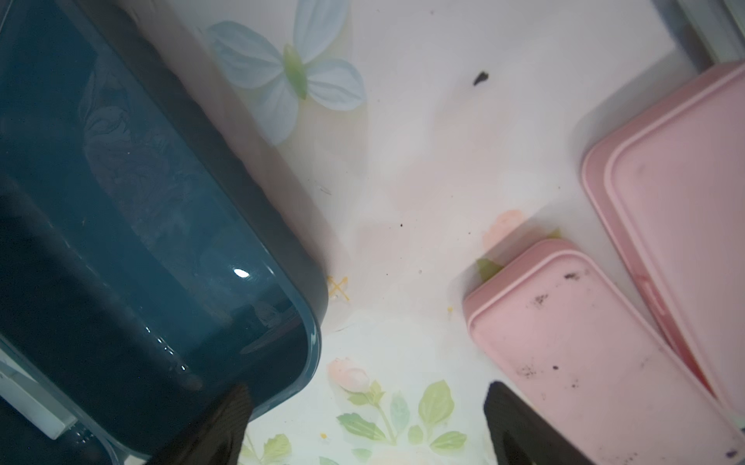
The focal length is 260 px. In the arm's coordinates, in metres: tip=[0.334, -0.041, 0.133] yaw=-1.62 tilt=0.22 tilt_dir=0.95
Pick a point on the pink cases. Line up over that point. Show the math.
Pink cases: at (584, 350)
Spot straight below the gripper: (396, 253)
Error right in the image: about 0.130 m
Error up in the image: about -0.043 m
Image right, in the arm's axes = (cos(yaw), sin(yaw)) = (cos(-1.62), sin(-1.62)) = (-0.049, -0.999)
Image up, in the arm's axes = (-sin(yaw), cos(yaw)) = (0.999, -0.049)
Move = error right * image right + error up * image up = 0.130 * (-0.049, -0.999) + (-0.043) * (0.999, -0.049) = (-0.049, -0.128) m
Target = tip + move = (0.334, -0.041) + (-0.049, -0.128) = (0.285, -0.169) m
Distance to move = sqrt((-0.049)^2 + (-0.128)^2) = 0.137 m
Lined up to begin with (within 0.02 m)? 0.137 >= 0.02, so no
